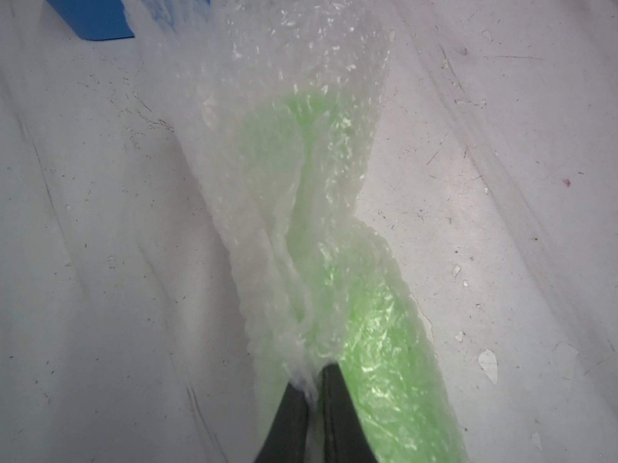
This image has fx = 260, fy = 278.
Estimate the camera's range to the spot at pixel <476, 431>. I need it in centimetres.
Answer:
approx. 15.6 cm
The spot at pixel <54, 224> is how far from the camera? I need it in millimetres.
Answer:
approx. 206 mm
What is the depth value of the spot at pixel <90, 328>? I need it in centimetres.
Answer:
approx. 19.1 cm
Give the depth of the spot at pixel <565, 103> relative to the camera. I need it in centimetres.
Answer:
approx. 17.9 cm
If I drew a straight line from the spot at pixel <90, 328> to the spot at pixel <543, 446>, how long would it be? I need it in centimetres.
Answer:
approx. 30.2 cm
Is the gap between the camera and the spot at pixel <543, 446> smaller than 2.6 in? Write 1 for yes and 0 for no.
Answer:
0
